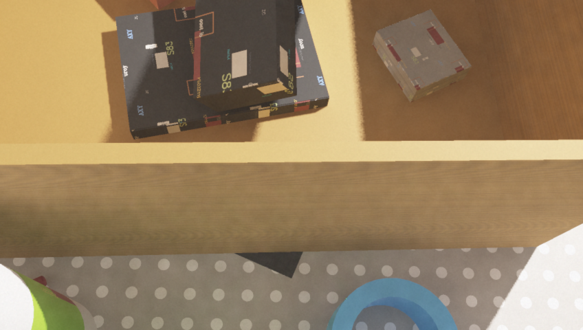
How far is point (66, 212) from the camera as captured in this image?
38.1 centimetres

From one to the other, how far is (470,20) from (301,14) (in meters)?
0.201

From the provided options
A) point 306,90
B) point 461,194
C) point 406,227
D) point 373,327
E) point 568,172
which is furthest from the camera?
point 306,90

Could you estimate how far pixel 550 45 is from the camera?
482 mm

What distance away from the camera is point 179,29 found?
578 millimetres

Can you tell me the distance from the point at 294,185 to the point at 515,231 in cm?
23.6

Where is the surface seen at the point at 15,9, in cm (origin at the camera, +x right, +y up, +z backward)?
(-30.5, 17.1, -59.7)

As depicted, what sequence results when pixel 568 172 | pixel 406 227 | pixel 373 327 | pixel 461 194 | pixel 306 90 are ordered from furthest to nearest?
pixel 306 90
pixel 373 327
pixel 406 227
pixel 461 194
pixel 568 172

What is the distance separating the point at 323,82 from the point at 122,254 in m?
0.262

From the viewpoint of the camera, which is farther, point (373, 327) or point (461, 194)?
point (373, 327)

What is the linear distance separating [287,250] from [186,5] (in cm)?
30.5

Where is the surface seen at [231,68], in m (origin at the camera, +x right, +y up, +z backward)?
(-0.055, 0.089, -0.495)

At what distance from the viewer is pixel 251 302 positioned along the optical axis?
494 mm

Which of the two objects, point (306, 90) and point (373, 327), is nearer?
point (373, 327)

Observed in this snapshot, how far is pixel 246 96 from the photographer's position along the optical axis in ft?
1.655

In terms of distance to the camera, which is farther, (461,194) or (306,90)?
(306,90)

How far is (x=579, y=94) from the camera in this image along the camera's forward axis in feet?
1.442

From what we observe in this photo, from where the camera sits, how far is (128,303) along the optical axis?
0.487 metres

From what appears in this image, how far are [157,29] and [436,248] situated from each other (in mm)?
365

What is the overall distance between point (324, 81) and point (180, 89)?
14.9cm

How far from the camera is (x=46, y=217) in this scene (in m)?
0.389

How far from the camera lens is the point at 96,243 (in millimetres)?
460

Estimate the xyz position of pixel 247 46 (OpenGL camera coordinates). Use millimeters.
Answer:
(-40, 108, -493)
